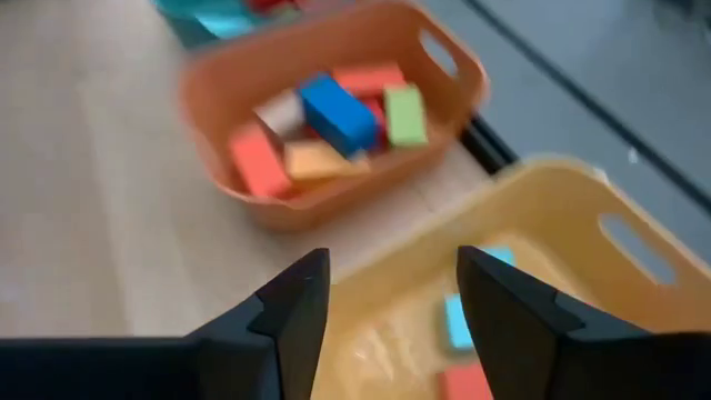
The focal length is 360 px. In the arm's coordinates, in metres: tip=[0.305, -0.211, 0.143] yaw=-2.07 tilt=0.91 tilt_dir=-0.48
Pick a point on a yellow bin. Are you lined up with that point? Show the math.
Yellow bin: at (578, 222)
Spot straight below the gripper: (380, 348)
Gap right in the picture ~ 0.128 m
Gap up in the picture ~ 0.068 m
Picture right, in the arm's axes = (cos(yaw), sin(yaw)) = (cos(-2.07), sin(-2.07)) = (-0.479, -0.878)
Picture up, in the arm's axes = (-sin(yaw), cos(yaw)) = (0.878, -0.479)
Move = gap right * picture right + gap up * picture up = 0.128 * (-0.479, -0.878) + 0.068 * (0.878, -0.479) = (-0.002, -0.145) m
New position = tip + move = (0.305, -0.211) + (-0.002, -0.145) = (0.303, -0.356) m
Length of the move = sqrt((-0.002)**2 + (-0.145)**2) = 0.145 m
Lined up (within 0.02 m)? 0.145 >= 0.02, so no
